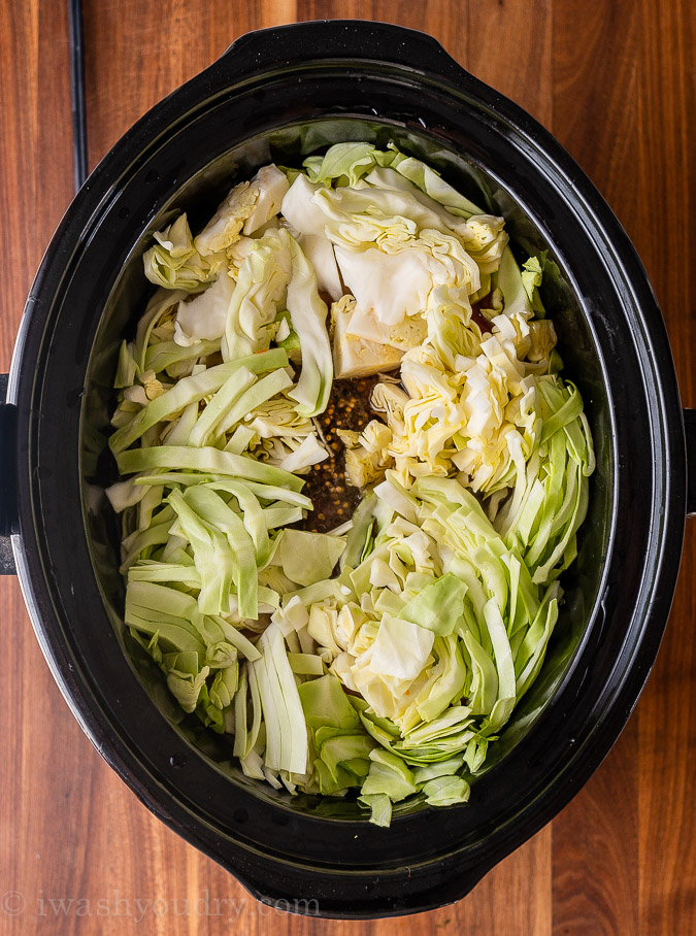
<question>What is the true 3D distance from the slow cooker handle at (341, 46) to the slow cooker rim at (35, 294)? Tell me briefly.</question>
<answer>About 0.150 meters, straight-line.</answer>
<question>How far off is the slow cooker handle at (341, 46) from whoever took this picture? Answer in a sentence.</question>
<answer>The depth is 0.382 meters.</answer>
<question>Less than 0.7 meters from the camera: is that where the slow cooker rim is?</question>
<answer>Yes.</answer>
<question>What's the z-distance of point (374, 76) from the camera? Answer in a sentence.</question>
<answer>I'd estimate 0.392 meters.</answer>
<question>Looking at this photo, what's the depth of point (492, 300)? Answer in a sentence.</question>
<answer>It's 0.439 meters away.</answer>
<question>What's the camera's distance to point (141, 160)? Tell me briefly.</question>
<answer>Close to 0.379 meters.</answer>
